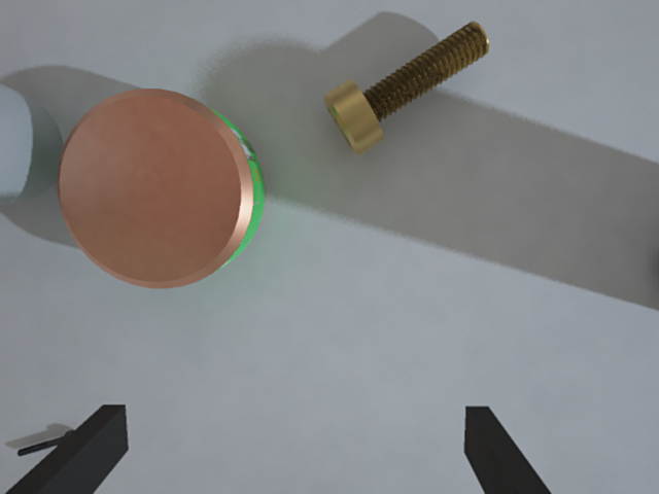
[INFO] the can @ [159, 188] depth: 7 inches
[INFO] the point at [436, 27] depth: 8 inches
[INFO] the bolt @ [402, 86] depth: 7 inches
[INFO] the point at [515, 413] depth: 9 inches
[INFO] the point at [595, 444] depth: 9 inches
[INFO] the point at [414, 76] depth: 7 inches
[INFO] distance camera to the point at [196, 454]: 9 inches
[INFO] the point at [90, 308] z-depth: 9 inches
